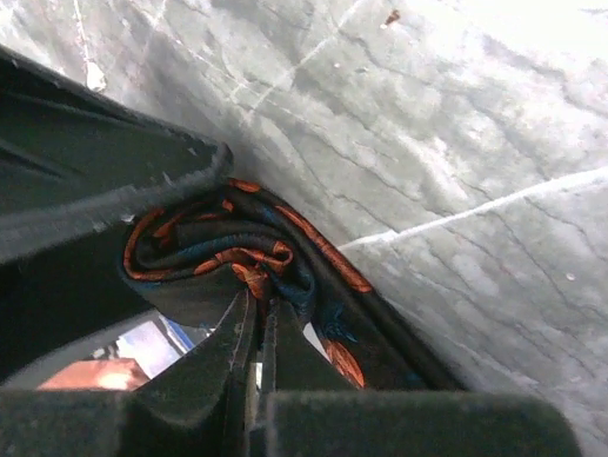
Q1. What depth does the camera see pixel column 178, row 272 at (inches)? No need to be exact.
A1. Approximately 6 inches.

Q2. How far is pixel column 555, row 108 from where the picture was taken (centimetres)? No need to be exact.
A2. Approximately 7 centimetres.

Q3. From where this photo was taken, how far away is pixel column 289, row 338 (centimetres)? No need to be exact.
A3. Its depth is about 10 centimetres.

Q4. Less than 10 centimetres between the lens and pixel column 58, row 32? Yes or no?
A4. no

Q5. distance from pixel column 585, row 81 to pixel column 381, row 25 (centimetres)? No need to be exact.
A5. Best guess: 3 centimetres.

